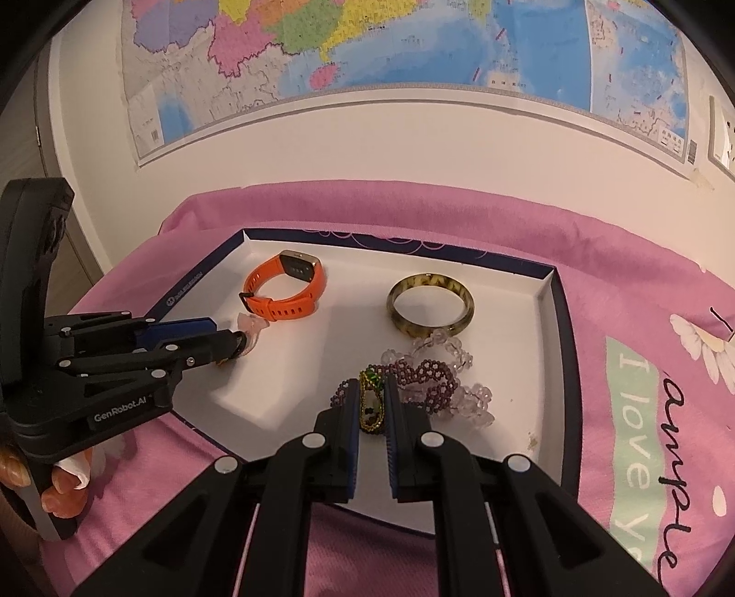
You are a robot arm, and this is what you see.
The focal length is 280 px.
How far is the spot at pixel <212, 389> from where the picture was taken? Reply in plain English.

About 16.4 cm.

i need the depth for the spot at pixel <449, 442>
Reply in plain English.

Close to 7.3 cm.

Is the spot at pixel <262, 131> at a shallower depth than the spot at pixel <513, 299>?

No

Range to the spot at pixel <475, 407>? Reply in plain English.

Around 13.5 cm.

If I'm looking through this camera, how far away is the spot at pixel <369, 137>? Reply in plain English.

I'd estimate 26.4 cm.

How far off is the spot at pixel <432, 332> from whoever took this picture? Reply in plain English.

Depth: 17.1 cm.

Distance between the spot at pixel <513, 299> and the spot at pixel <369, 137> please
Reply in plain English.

Estimated: 22.5 cm.

